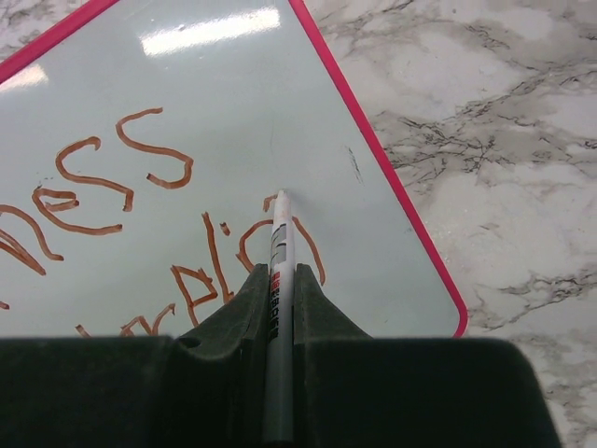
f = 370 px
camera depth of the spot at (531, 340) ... 27 cm
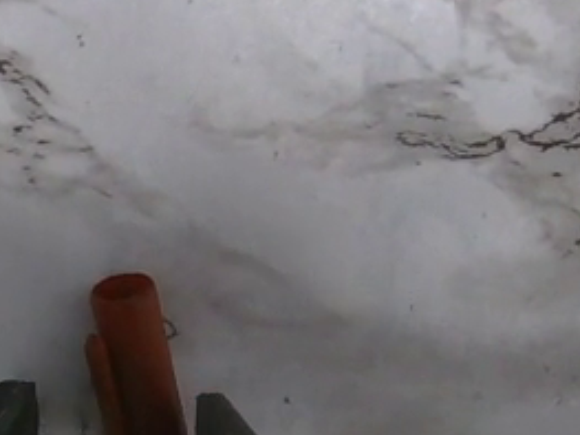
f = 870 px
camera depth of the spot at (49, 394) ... 14 cm
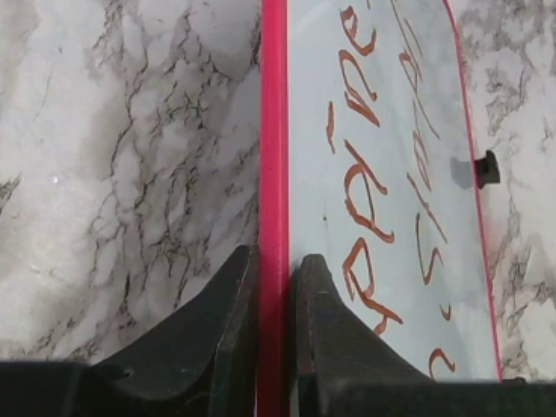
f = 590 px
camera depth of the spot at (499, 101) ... 48 cm
